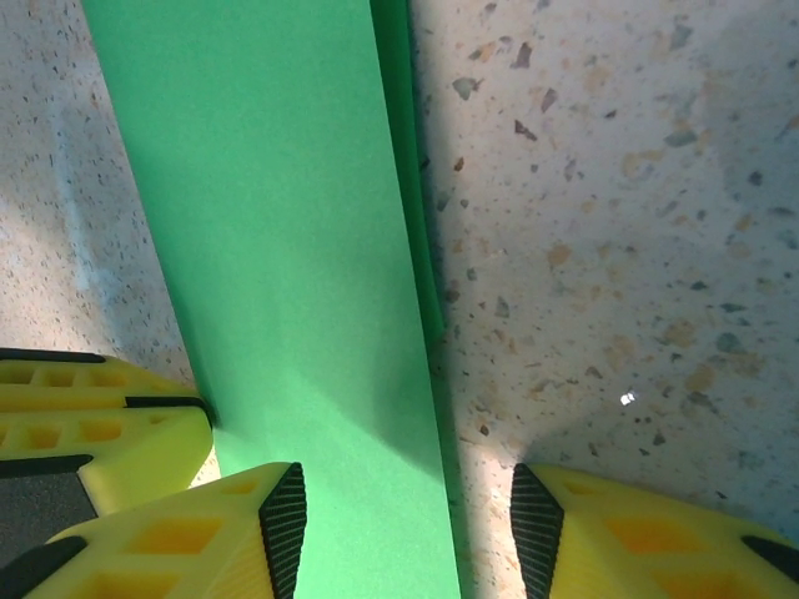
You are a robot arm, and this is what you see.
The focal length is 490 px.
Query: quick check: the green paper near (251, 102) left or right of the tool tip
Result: Measured against the claw, the green paper near (251, 102) lies left.
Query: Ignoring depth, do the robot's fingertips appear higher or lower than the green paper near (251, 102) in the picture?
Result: The robot's fingertips are lower in the picture.
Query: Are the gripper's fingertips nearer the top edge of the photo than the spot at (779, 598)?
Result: Yes.
